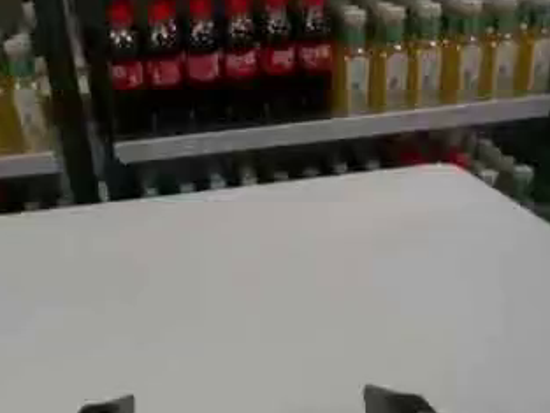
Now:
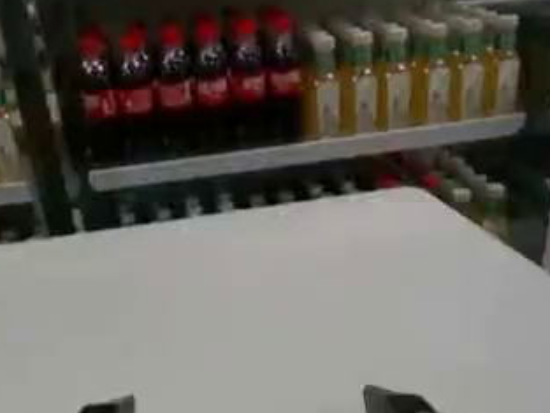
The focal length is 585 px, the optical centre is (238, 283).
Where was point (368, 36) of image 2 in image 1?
[400, 10]
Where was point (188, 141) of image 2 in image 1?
[215, 115]
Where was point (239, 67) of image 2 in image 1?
[268, 40]
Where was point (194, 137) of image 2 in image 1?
[220, 111]
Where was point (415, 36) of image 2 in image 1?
[448, 11]
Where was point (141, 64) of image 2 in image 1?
[170, 35]
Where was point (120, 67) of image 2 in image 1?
[148, 38]
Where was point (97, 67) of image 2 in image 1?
[125, 38]
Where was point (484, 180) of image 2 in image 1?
[511, 161]
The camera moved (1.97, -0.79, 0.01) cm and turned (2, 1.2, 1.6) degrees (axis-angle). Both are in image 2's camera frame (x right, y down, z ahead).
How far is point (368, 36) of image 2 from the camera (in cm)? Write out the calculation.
Match in image 1: (400, 10)
Lens distortion: small
Corrected for the turn = (400, 10) rotated by (-2, -1.2, -1.6) degrees = (377, 32)
Shift in x = 377 - 368 = 9 px, too small to triangulate
Depth ≈ 109.6 cm
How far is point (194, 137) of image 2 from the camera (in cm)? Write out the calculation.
Match in image 1: (220, 111)
Lens distortion: small
Corrected for the turn = (220, 111) rotated by (-2, -1.2, -1.6) degrees = (203, 134)
Shift in x = 203 - 194 = 9 px, too small to triangulate
Depth ≈ 114.6 cm
